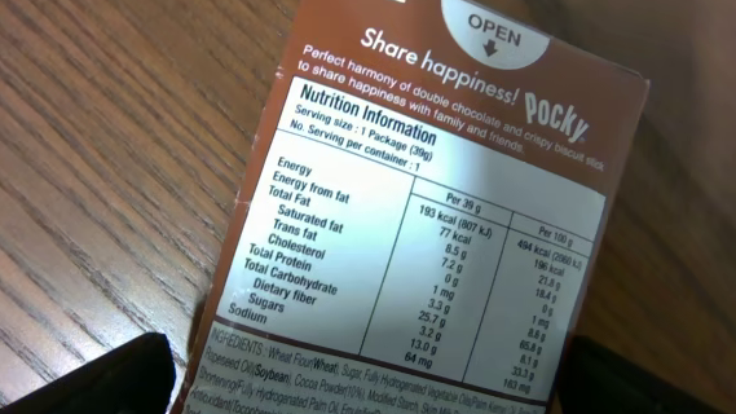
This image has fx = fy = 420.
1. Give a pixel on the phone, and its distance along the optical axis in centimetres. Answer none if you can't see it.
none
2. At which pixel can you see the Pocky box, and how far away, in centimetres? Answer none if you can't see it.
(x=465, y=197), 8.7 centimetres
